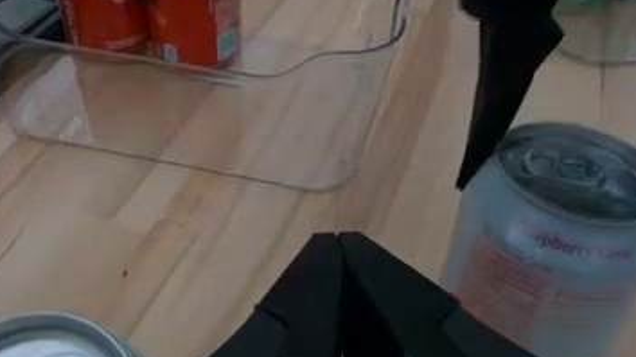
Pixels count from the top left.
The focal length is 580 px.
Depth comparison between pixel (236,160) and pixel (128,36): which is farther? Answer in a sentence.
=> Pixel (128,36) is further away.
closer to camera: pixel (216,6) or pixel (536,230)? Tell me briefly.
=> Should be pixel (536,230).
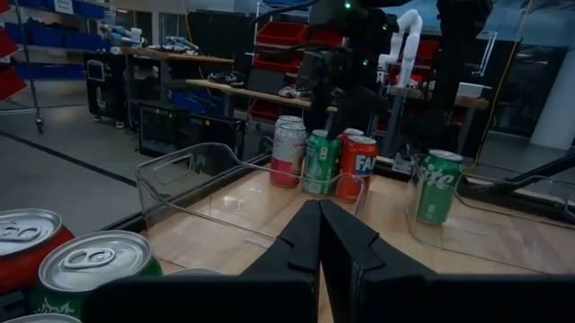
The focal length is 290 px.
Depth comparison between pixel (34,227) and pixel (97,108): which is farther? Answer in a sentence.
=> Pixel (97,108) is further away.
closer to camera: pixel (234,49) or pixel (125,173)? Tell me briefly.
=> Should be pixel (125,173).
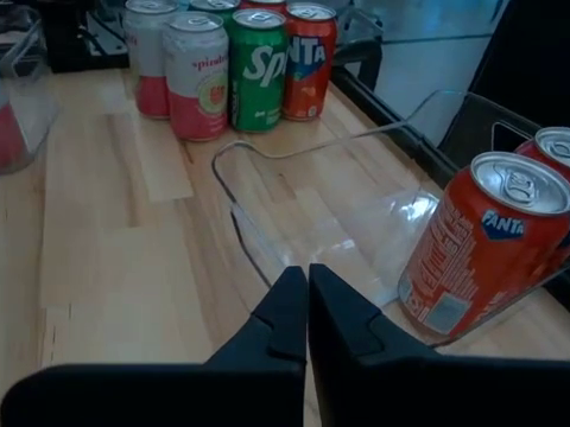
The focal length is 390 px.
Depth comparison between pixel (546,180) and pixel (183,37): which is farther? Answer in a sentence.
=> Pixel (183,37) is further away.
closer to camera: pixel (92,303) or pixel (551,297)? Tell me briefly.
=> Should be pixel (92,303).
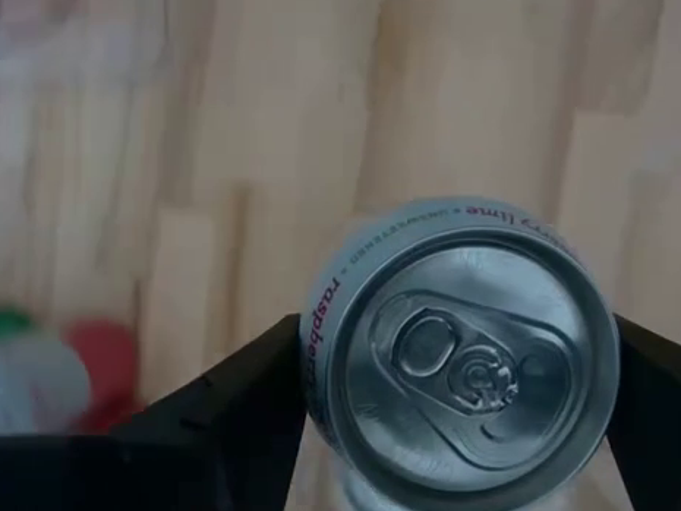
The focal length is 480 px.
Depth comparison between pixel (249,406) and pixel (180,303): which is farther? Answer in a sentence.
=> Pixel (180,303) is further away.
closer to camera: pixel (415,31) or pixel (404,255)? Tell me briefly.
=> Should be pixel (404,255).
